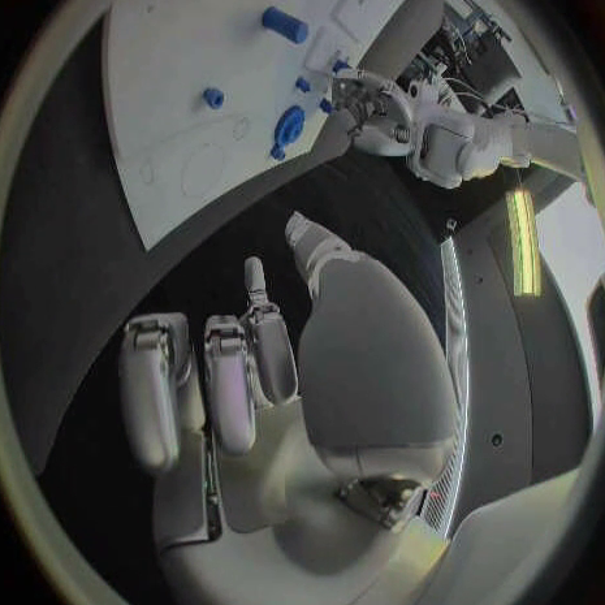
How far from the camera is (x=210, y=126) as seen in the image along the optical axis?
0.413 ft

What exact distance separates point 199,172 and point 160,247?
0.101 meters

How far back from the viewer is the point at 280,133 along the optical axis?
0.216 meters

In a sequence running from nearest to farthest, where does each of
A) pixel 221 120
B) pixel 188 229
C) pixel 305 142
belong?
pixel 221 120, pixel 188 229, pixel 305 142

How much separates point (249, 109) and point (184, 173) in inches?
3.69

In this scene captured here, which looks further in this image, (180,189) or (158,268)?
(158,268)

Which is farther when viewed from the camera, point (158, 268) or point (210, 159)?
point (158, 268)

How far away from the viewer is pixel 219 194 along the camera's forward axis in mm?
222

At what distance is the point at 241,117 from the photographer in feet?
0.489

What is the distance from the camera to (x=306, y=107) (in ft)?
0.736

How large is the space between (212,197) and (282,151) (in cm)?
13.4

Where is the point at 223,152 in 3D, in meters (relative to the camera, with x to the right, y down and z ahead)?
(-0.096, -0.145, 0.169)

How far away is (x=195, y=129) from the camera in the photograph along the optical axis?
11.3 centimetres

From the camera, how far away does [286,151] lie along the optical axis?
0.295m

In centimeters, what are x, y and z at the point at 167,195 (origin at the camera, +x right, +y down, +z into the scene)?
(-14.4, -9.0, 13.9)

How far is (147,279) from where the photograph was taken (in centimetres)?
19.4

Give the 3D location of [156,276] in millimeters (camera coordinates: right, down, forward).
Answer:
(-224, -31, 213)

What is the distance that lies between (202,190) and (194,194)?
0.012m

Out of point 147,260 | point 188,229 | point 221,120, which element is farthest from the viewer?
point 188,229

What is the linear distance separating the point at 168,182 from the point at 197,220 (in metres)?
0.105

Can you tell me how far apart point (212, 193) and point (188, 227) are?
58mm

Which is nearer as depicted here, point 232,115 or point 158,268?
point 232,115

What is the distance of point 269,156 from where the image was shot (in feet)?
0.860
